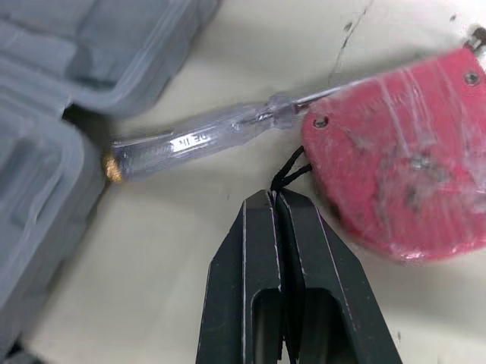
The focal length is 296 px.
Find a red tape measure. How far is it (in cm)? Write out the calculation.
Position in the image: (402, 174)
Edge pixels: (382, 74), (443, 258)
Apparent size = √((443 − 382)² + (258 − 74)²) = 194 px
Actual size ≈ 5.7 cm
Depth = focal length × actual size / apparent size = 296 × 5.7 / 194 = 8.7 cm
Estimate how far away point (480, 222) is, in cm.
7.7
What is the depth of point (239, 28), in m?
0.11
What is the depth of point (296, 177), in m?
0.10
